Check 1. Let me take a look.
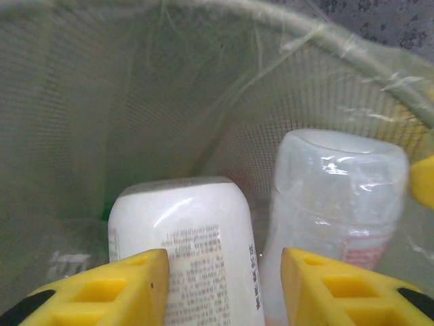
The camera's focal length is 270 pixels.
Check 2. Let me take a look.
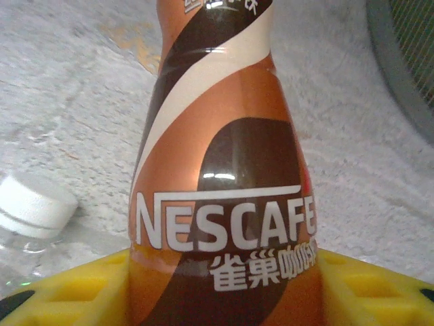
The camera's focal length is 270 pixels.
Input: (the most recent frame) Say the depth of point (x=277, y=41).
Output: The distance between the lens and point (x=277, y=41) is 14.3 centimetres.
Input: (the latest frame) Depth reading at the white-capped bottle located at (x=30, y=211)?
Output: The white-capped bottle located at (x=30, y=211) has a depth from the camera of 11.1 centimetres.
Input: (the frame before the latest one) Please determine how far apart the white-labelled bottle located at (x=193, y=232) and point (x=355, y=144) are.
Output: From the white-labelled bottle located at (x=193, y=232) to point (x=355, y=144) it is 7.0 centimetres.
